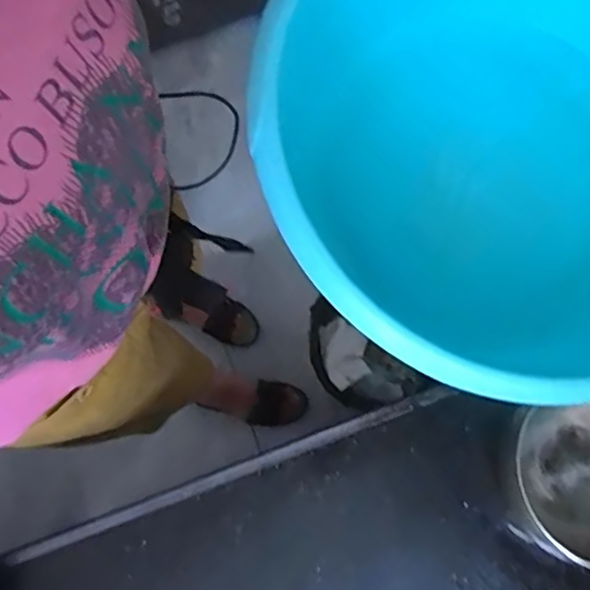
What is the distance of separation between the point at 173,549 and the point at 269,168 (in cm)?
39.2

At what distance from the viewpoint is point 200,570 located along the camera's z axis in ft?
1.859

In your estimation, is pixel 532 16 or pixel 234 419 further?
pixel 234 419

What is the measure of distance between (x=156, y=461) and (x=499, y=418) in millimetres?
847

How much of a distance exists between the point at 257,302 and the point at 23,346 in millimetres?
1142

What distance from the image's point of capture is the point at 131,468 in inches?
48.33

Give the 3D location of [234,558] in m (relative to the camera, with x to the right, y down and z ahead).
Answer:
(-0.051, 0.234, 0.569)

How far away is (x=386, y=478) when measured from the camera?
0.570m

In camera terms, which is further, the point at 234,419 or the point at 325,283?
the point at 234,419

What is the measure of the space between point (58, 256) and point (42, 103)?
0.069m

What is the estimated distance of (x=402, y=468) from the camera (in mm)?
572

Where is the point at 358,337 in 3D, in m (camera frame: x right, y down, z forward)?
(0.121, 0.078, 1.148)

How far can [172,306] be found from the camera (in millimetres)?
567

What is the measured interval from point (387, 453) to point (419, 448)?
30mm

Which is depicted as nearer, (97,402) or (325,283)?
(325,283)

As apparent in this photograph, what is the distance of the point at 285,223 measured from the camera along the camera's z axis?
32.4cm

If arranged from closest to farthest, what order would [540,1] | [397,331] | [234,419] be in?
1. [397,331]
2. [540,1]
3. [234,419]

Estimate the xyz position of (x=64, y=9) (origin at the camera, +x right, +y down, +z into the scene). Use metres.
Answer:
(-0.094, -0.118, 0.266)

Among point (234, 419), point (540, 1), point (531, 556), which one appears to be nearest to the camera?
point (540, 1)

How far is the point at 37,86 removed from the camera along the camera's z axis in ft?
0.862

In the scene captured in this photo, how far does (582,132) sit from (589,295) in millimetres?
126

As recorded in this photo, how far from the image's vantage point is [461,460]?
0.569 metres

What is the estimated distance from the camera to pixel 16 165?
264 millimetres
